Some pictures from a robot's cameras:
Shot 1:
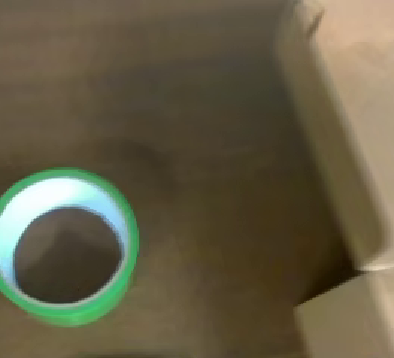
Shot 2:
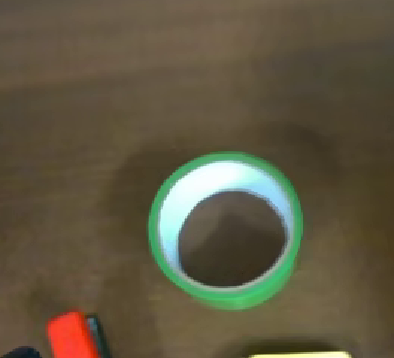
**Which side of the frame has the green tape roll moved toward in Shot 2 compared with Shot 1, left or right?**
right

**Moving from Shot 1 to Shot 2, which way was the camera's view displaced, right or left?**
left

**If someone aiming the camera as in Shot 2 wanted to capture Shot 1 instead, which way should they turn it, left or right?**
right

